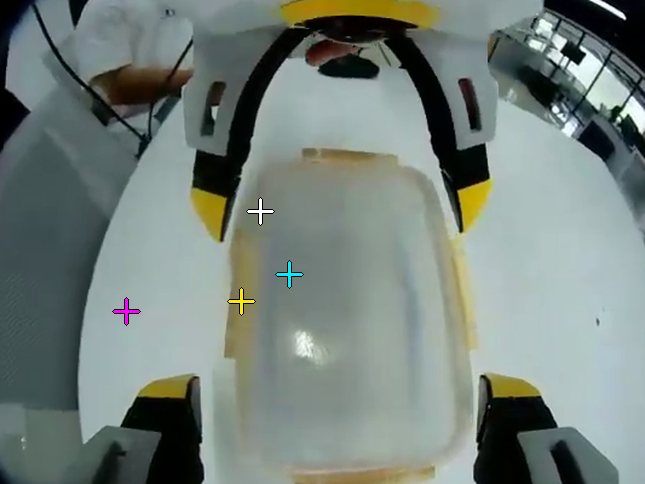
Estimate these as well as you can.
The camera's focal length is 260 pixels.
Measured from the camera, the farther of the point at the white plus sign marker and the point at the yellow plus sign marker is the point at the white plus sign marker.
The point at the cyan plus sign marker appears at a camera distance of nineteen centimetres.
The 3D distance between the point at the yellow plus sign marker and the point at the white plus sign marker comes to eight centimetres.
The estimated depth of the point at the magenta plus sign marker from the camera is seventeen centimetres.
